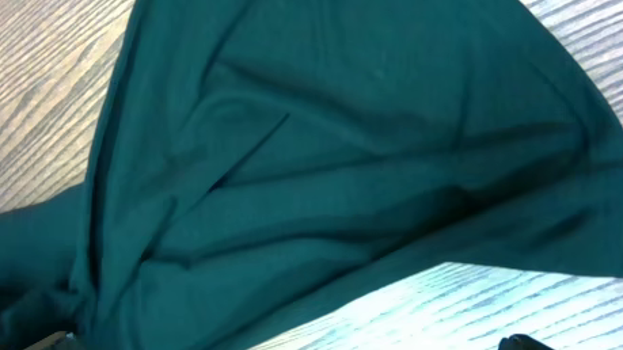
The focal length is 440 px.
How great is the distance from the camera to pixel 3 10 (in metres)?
0.355

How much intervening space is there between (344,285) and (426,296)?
0.059 metres

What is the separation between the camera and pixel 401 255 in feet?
0.993

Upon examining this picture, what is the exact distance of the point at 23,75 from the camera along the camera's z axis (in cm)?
36.1

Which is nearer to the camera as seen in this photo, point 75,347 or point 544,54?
point 75,347

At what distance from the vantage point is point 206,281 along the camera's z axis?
34.4 centimetres

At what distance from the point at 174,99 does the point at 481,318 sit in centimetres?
27.1

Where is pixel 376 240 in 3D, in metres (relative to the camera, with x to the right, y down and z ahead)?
(0.045, 0.046, 0.309)

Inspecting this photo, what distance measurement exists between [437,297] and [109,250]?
10.32 inches

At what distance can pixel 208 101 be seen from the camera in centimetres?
32.0

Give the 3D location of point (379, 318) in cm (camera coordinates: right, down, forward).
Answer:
(5.0, 10.6, 32.3)

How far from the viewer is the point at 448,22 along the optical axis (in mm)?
280

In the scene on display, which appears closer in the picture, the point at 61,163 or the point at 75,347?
the point at 75,347

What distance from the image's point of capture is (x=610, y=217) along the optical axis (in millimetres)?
261

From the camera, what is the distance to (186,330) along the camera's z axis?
358 mm

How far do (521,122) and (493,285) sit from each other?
0.359 ft

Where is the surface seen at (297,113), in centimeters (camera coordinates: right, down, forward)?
(-1.0, -4.2, 30.7)

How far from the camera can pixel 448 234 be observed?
0.290 metres

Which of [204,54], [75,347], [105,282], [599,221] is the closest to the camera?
[75,347]

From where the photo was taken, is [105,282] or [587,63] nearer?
[587,63]

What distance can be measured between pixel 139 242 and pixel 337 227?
16.3 centimetres

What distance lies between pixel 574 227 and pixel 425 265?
9.2 centimetres

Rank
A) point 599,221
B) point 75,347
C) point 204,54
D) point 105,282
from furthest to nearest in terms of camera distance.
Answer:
point 105,282, point 204,54, point 599,221, point 75,347
